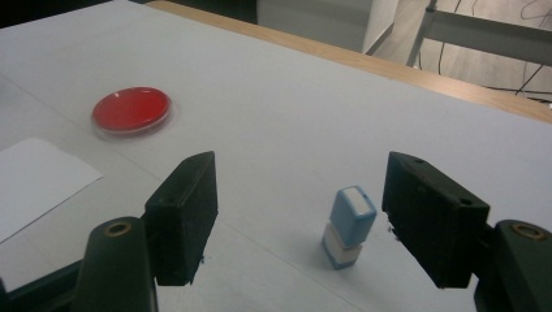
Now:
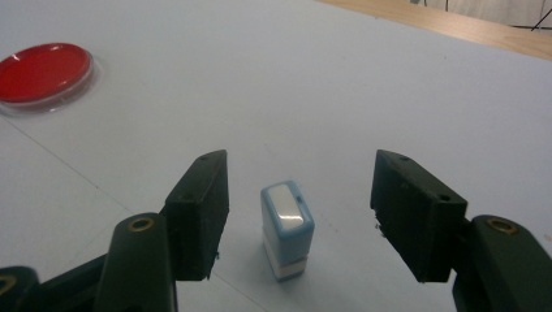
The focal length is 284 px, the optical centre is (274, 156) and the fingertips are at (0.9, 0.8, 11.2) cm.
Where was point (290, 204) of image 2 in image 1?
[360, 199]
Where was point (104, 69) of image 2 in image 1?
[178, 112]
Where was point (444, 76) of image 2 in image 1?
[447, 125]
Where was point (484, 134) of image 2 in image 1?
[484, 171]
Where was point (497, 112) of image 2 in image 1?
[492, 155]
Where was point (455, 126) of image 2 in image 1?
[460, 164]
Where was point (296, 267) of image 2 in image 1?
[353, 254]
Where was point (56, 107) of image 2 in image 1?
[142, 137]
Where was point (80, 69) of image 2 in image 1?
[161, 110]
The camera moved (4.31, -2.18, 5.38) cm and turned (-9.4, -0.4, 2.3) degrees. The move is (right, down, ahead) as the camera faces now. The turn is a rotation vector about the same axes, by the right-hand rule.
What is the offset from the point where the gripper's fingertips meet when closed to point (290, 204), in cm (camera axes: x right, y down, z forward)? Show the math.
In image 1: (360, 199)
Lens distortion: small
With the camera's turn undone = (360, 199) rotated by (9.4, 0.4, -2.3) degrees = (362, 149)
Disparity in x = 362 - 290 = 72 px
Pixels from centre = 362 - 274 = 88 px
Depth = (focal length * move right - pixels from centre * move ahead) / disparity = (284 * 4.31 - 88 * 5.38) / 72 = (1224.04 - 473.44) / 72 = 750.6 / 72 = 10.4 cm
Right of the camera = (x - centre x) * depth / focal length = (290 - 274) * 10.4 / 284 = 0.6 cm
Down from the camera = (y - centre y) * depth / focal length = (204 - 156) * 10.4 / 284 = 1.8 cm
Offset = (right, down, depth) - fingertips = (0.6, 1.8, 10.4) - (0.9, 0.8, 11.2) = (-0.3, 1.0, -0.8) cm
Between the fingers? yes
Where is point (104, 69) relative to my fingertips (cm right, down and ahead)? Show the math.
In image 1: (178, 112)
Lens distortion: small
With the camera's turn undone = (178, 112) rotated by (9.4, 0.4, -2.3) degrees = (174, 67)
Disparity in x = 174 - 104 = 70 px
Pixels from centre = 174 - 274 = -100 px
Depth = (focal length * move right - pixels from centre * move ahead) / disparity = (284 * 4.31 - (-100) * 5.38) / 70 = (1224.04 - (-538)) / 70 = 1762.04 / 70 = 25.2 cm
Right of the camera: about -15.3 cm
Down from the camera: about -7.8 cm
Offset = (right, down, depth) - fingertips = (-15.3, -7.8, 25.2) - (0.9, 0.8, 11.2) = (-16.2, -8.6, 14.0) cm
Between the fingers? no
